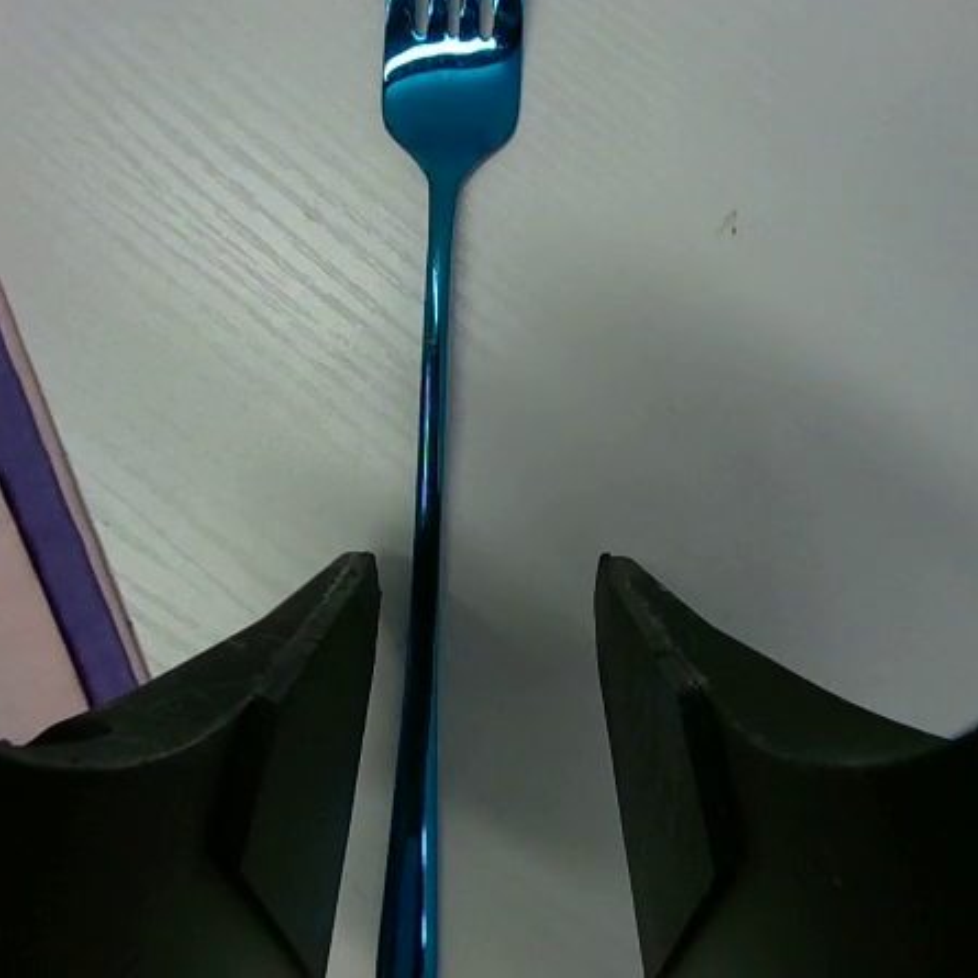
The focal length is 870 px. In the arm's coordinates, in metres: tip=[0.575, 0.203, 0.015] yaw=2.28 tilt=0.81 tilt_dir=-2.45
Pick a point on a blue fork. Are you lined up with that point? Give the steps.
Blue fork: at (438, 253)
Spot straight below the gripper: (483, 564)
Gap right in the picture ≈ -0.008 m
Gap up in the picture ≈ 0.054 m
Picture right, in the arm's axes = (cos(yaw), sin(yaw)) = (cos(2.28), sin(2.28)) = (-0.651, 0.759)
Picture up, in the arm's axes = (-sin(yaw), cos(yaw)) = (-0.759, -0.651)
Move = gap right * picture right + gap up * picture up = -0.008 * (-0.651, 0.759) + 0.054 * (-0.759, -0.651) = (-0.036, -0.041) m
Goal = tip + move = (0.575, 0.203) + (-0.036, -0.041) = (0.539, 0.162) m
Distance to move = sqrt((-0.036)^2 + (-0.041)^2) = 0.055 m
Lined up (within 0.02 m)? 0.055 >= 0.02, so no
